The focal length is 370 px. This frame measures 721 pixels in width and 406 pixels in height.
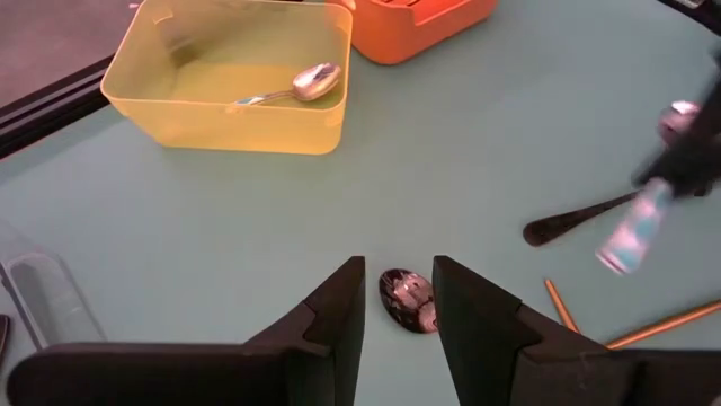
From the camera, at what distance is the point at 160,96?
1.092 ft

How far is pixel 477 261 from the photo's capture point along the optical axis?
0.288 metres

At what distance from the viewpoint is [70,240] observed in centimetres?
28.2

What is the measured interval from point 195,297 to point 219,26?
249 millimetres

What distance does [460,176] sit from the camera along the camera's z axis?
324mm

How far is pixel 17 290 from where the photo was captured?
263mm

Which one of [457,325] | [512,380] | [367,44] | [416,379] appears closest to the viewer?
[512,380]

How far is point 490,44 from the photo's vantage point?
40.4cm

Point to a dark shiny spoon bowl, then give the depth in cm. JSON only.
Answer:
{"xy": [408, 301], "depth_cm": 25.4}

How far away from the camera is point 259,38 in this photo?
353 mm

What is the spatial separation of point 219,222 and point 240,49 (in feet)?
0.604

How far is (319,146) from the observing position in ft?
1.027

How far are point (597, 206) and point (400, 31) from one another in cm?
23.5

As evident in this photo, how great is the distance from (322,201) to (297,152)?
5.2 centimetres

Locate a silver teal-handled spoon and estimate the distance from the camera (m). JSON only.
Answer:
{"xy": [295, 88], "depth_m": 0.342}

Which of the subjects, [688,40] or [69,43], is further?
[69,43]

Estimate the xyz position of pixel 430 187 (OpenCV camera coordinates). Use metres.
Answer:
(0.058, -0.017, 0.317)

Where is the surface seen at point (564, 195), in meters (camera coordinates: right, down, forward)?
(0.176, -0.010, 0.318)

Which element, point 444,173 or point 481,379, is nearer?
point 481,379
